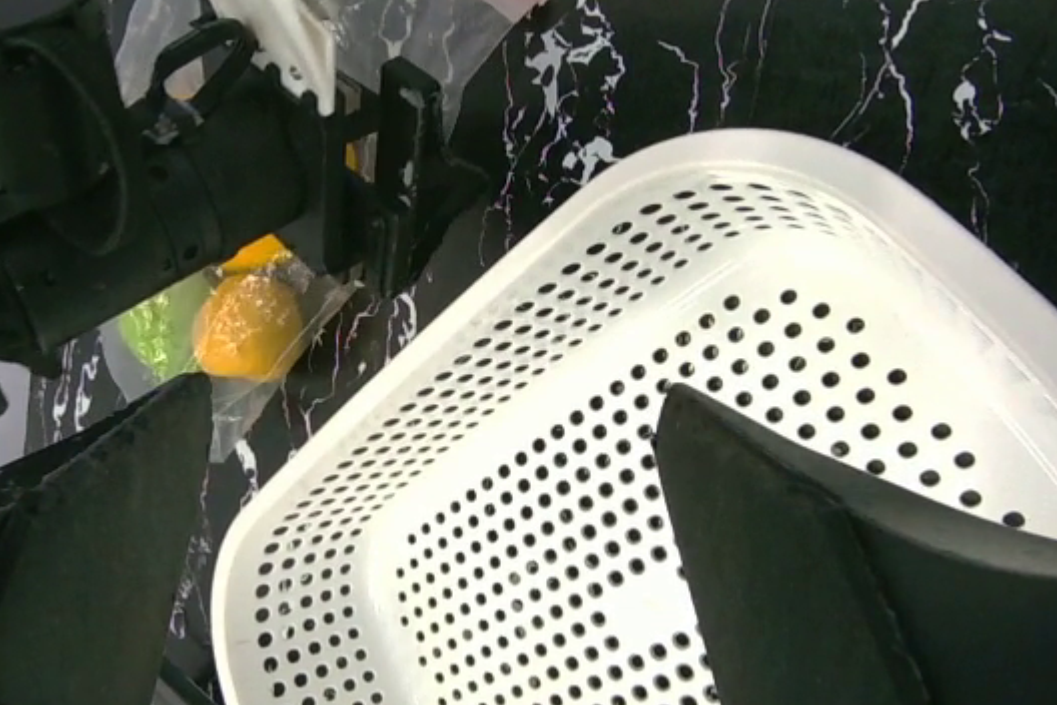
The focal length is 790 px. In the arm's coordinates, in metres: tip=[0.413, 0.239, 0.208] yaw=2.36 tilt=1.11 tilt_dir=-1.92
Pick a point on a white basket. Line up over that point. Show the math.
White basket: at (451, 587)
Spot straight below the gripper: (759, 374)
Error right in the picture: about -0.152 m
Error up in the picture: about -0.105 m
Picture right, in the arm's axes = (cos(yaw), sin(yaw)) = (cos(2.36), sin(2.36)) = (-0.710, 0.704)
Picture up, in the arm's axes = (-sin(yaw), cos(yaw)) = (-0.704, -0.710)
Move = error right * picture right + error up * picture up = -0.152 * (-0.710, 0.704) + (-0.105) * (-0.704, -0.710) = (0.182, -0.032) m
Goal = tip + move = (0.413, 0.239) + (0.182, -0.032) = (0.595, 0.207) m
Length of the move = sqrt(0.182^2 + (-0.032)^2) = 0.185 m
Lined up before moving (within 0.02 m)? 0.185 >= 0.02, so no
